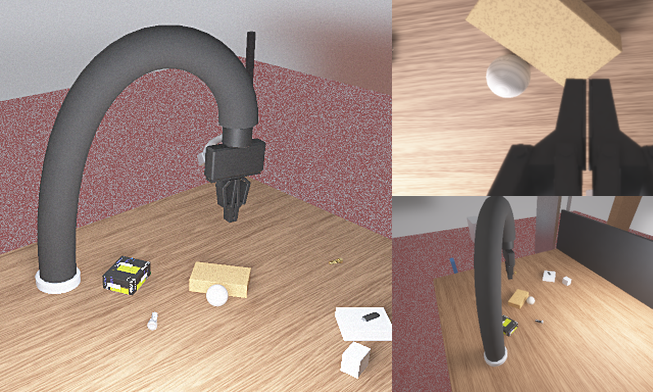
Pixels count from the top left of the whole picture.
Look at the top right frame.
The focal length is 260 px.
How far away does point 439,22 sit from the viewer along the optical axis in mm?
273

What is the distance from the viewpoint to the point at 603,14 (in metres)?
0.221

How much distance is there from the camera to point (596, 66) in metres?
0.229

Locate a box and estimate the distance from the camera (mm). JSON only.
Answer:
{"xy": [544, 21], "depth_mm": 209}

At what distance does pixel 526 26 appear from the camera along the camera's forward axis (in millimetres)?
217

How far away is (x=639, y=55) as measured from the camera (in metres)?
0.242

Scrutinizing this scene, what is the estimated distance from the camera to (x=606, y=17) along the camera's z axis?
8.74 inches

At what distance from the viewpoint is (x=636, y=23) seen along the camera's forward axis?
0.715 feet

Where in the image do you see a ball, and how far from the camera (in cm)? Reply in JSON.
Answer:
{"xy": [508, 75], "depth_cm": 25.2}

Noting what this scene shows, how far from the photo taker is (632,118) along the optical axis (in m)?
0.309
